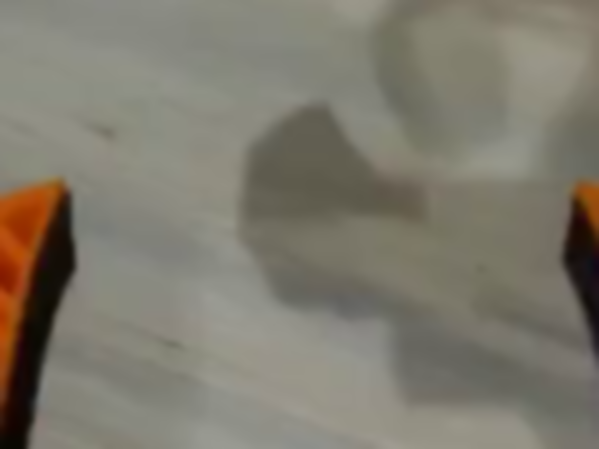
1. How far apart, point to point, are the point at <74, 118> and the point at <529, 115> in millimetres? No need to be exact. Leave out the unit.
152
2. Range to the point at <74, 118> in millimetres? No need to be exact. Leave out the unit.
365
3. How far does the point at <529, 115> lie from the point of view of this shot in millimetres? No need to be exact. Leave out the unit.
337
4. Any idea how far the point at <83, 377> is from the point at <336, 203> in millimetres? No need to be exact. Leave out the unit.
111
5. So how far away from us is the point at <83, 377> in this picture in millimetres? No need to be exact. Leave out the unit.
384
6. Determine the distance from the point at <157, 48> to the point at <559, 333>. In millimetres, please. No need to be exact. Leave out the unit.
161
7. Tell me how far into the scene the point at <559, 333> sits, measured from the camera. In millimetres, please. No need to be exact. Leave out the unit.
349
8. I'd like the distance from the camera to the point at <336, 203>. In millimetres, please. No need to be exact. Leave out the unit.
354
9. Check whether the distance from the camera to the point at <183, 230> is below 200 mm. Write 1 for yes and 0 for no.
0
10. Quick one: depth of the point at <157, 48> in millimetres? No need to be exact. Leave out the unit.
354
